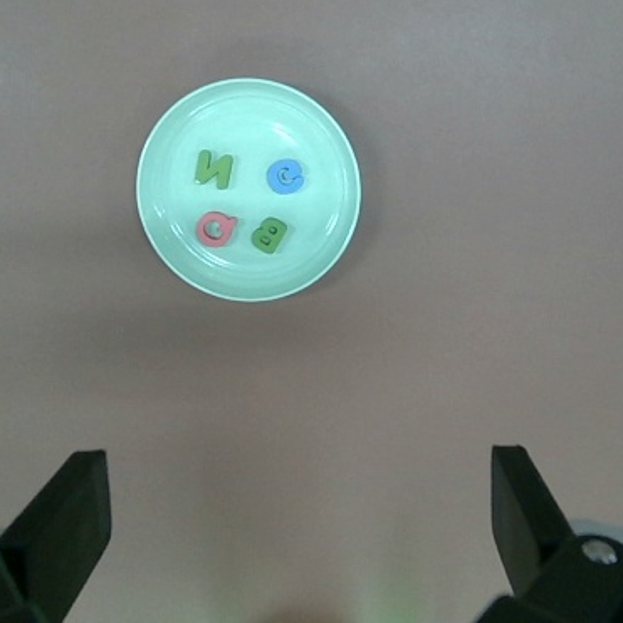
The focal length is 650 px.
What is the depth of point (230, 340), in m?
0.623
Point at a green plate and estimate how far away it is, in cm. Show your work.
Location: (247, 168)
Edges: (138, 190), (360, 190)
Span in the image = 360 - 138 = 222 px
True span ≈ 19.7 cm
Distance from the camera = focal length * true span / span in the image = 650 * 19.7 / 222 = 57.7 cm
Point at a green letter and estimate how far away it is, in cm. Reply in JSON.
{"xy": [210, 170], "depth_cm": 59.1}
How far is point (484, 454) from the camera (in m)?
0.637
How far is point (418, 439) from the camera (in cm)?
63.5
